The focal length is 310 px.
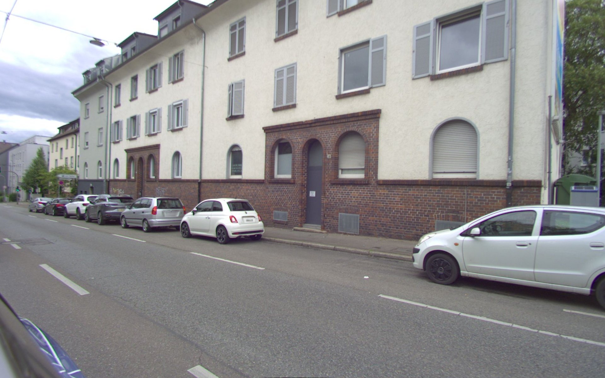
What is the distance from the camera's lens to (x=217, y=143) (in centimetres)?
1721

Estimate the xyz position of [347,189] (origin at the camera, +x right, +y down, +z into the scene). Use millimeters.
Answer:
(1819, 58, 11578)

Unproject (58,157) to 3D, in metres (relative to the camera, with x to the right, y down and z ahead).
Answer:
(-40.39, -5.01, 53.03)

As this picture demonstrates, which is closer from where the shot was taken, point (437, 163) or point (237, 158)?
point (437, 163)

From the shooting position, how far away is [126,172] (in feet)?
83.4

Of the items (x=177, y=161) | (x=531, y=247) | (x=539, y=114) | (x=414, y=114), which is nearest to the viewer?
(x=531, y=247)

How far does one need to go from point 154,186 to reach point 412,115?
724 inches

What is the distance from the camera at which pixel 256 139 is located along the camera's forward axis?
15110mm

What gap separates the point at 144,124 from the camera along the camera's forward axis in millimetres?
23500

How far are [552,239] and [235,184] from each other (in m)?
13.3

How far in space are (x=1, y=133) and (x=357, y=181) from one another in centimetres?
4343

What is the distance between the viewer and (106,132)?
28761 millimetres

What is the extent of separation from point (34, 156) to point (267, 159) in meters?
81.2

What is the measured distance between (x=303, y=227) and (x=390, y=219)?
152 inches

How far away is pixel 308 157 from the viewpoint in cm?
1324

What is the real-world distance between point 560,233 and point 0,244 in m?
13.9

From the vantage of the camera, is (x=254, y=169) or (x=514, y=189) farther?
(x=254, y=169)

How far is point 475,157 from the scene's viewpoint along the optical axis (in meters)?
9.01

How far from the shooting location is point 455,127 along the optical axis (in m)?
9.39

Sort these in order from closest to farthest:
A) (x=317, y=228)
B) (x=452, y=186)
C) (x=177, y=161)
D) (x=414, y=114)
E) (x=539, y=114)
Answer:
1. (x=539, y=114)
2. (x=452, y=186)
3. (x=414, y=114)
4. (x=317, y=228)
5. (x=177, y=161)

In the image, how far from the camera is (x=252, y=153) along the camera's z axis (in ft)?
49.9

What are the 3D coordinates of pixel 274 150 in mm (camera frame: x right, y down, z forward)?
(-1042, -1679, 14345)
